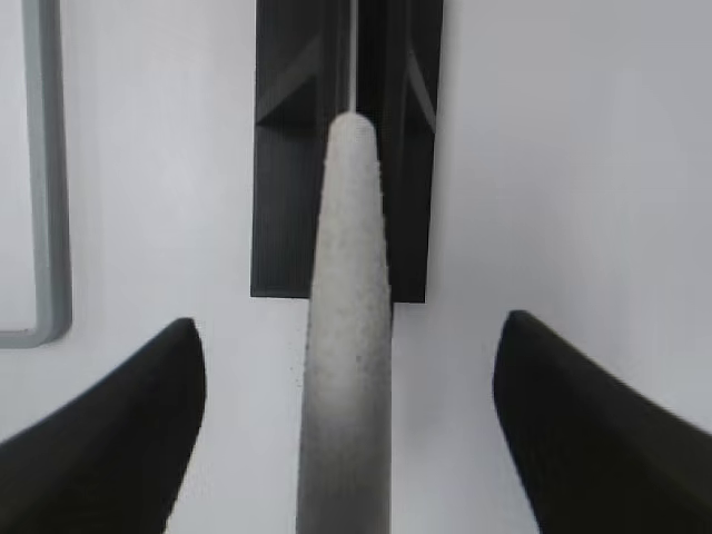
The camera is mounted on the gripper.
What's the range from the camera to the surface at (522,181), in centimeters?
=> Approximately 24.6 centimeters.
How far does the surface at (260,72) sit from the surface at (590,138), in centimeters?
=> Approximately 14.7 centimeters.
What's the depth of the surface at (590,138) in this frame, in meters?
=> Approximately 0.245 meters.
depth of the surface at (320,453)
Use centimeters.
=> Approximately 10.2 centimeters.
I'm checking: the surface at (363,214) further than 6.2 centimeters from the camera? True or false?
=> True.
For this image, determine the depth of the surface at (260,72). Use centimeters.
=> Approximately 23.0 centimeters.
